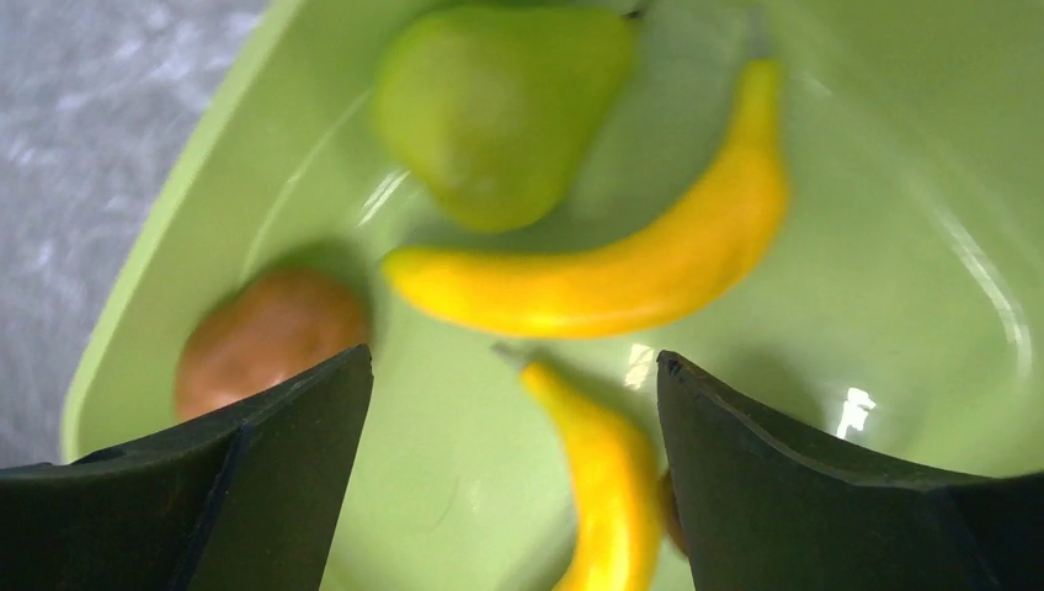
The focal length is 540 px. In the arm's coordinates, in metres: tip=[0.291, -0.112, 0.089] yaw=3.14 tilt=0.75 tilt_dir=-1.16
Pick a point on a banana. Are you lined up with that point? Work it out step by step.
Banana: at (621, 288)
Spot straight below the gripper: (556, 326)
Offset right in the image ≈ 0.022 m
Offset up in the image ≈ 0.015 m
Image right, in the arm's axes = (cos(yaw), sin(yaw)) = (cos(3.14), sin(3.14)) = (-1.000, 0.002)
Image up, in the arm's axes = (-sin(yaw), cos(yaw)) = (-0.002, -1.000)
Move = offset right × image right + offset up × image up = 0.022 × (-1.000, 0.002) + 0.015 × (-0.002, -1.000) = (-0.022, -0.015) m
Goal = tip + move = (0.291, -0.112) + (-0.022, -0.015) = (0.269, -0.127) m
Distance to move = √((-0.022)² + (-0.015)²) = 0.027 m
Lined up (within 0.02 m)? 0.027 ≥ 0.02, so no
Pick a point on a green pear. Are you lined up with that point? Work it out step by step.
Green pear: at (501, 76)
Spot straight below the gripper: (556, 326)
Offset right in the image ≈ -0.008 m
Offset up in the image ≈ 0.078 m
Image right, in the arm's axes = (cos(yaw), sin(yaw)) = (cos(3.14), sin(3.14)) = (-1.000, 0.002)
Image up, in the arm's axes = (-sin(yaw), cos(yaw)) = (-0.002, -1.000)
Move = offset right × image right + offset up × image up = -0.008 × (-1.000, 0.002) + 0.078 × (-0.002, -1.000) = (0.008, -0.078) m
Goal = tip + move = (0.291, -0.112) + (0.008, -0.078) = (0.299, -0.190) m
Distance to move = √(0.008² + (-0.078)²) = 0.078 m
Lined up (within 0.02 m)? 0.078 ≥ 0.02, so no
